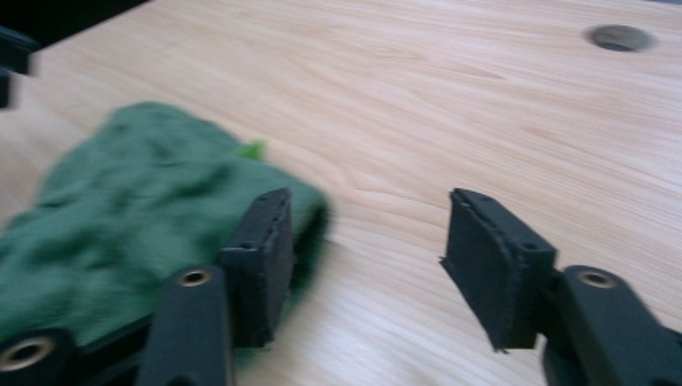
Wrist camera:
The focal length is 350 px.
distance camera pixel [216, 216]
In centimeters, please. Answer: 14.4 cm.
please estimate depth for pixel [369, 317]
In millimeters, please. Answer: 166 mm.
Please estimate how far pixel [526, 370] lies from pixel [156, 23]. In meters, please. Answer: 0.516 m.
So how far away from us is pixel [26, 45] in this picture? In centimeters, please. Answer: 21.2 cm.
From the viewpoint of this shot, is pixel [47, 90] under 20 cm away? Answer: No.
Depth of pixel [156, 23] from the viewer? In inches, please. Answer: 17.3 in.
